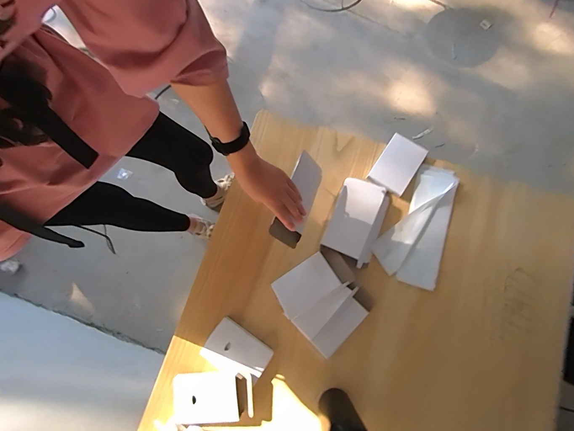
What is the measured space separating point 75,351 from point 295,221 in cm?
96.4

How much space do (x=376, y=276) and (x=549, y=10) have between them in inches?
65.96

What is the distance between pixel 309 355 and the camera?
25.16 inches

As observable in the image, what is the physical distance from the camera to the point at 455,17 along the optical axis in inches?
55.52

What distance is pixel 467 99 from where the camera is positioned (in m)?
1.328

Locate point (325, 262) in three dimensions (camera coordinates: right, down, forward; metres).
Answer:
(0.080, 0.098, 0.644)

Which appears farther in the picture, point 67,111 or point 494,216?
point 494,216

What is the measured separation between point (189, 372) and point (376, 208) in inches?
20.70

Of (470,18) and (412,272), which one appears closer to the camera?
(412,272)

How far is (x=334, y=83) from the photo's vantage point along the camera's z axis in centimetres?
138.9

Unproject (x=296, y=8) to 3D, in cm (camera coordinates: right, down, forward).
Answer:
(4.3, -98.9, 146.4)

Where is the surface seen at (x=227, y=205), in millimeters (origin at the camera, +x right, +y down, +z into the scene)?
(-142, -24, 732)

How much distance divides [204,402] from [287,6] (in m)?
1.625

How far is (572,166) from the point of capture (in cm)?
125.7

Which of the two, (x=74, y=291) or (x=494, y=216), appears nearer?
(x=494, y=216)

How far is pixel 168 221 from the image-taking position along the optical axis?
106.0cm

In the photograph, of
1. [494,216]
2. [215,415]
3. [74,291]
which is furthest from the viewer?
[74,291]

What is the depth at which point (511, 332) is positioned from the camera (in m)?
0.658

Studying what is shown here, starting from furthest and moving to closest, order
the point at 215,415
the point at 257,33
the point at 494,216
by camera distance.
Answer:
the point at 257,33
the point at 494,216
the point at 215,415

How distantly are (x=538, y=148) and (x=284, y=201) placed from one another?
50.64 inches

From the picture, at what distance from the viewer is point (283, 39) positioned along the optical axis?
1.439m

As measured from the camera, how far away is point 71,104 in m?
0.489

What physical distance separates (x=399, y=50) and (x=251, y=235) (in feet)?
4.044
